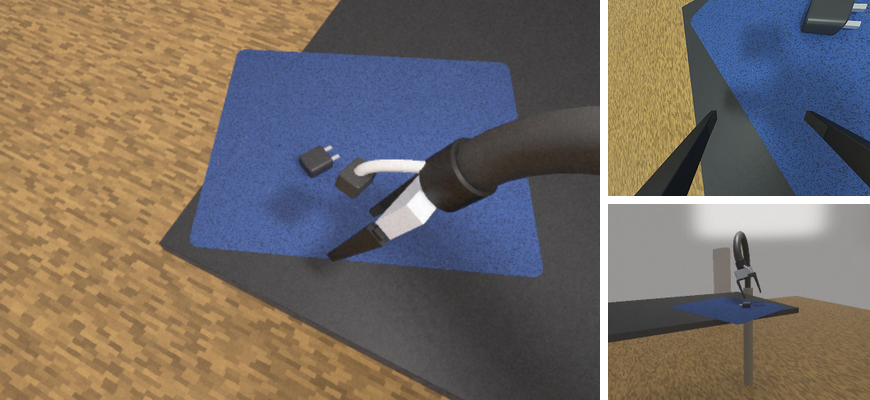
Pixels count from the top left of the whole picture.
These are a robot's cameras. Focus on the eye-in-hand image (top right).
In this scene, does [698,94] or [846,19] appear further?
[698,94]

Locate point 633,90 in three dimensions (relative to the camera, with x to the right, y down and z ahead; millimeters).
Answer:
(-1906, -136, 1674)

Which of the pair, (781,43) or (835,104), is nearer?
(835,104)

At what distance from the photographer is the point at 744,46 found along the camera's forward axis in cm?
16.6

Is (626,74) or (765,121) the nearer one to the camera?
(765,121)

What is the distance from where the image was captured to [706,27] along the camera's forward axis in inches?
7.56

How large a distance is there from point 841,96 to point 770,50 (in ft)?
0.39

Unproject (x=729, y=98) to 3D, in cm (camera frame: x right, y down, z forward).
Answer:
(-1.7, 0.0, 16.8)

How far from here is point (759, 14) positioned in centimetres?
16.3

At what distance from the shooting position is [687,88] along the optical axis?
1.35 metres

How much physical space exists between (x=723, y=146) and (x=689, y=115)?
1337 millimetres

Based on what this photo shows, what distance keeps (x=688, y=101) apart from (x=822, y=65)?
1.47 m

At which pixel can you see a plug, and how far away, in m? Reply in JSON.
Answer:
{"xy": [830, 16], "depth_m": 0.112}

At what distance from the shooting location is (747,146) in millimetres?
153

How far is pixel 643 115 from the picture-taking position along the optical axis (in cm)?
156.0

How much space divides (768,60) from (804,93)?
7.5 centimetres

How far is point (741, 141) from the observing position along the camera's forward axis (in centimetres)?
15.6

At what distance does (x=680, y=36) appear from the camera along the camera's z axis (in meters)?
1.46
